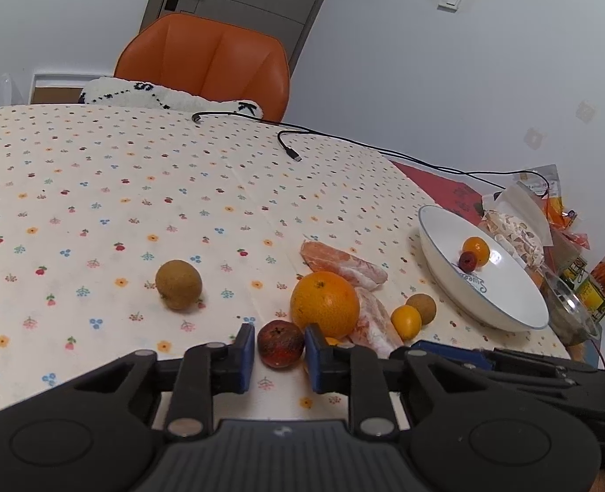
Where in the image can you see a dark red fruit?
(280, 348)

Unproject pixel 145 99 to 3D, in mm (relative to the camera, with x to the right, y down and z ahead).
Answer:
(-365, -351, 654)

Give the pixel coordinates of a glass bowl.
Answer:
[571, 312]

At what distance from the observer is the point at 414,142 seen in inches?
44.12

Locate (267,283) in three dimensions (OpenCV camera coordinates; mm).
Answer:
(-24, 26, 221)

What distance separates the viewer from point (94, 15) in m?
0.973

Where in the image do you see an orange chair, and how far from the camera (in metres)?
(205,61), 0.778 metres

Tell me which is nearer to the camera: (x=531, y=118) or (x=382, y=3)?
(x=531, y=118)

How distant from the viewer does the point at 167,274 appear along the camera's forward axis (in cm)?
16.2

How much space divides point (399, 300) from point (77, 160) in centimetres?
31.9

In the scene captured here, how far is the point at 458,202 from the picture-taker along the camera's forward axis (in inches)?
26.57

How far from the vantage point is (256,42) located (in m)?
0.784

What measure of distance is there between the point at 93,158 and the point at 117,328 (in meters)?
0.196

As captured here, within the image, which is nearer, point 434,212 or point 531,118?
point 434,212

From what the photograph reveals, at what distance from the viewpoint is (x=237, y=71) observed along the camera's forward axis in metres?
0.794

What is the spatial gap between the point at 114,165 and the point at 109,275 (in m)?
0.143

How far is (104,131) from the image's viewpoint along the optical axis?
307 mm

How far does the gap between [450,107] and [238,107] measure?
0.726 metres

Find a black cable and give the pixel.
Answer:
[293,154]

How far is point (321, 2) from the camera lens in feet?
4.749

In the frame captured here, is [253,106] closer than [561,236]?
No
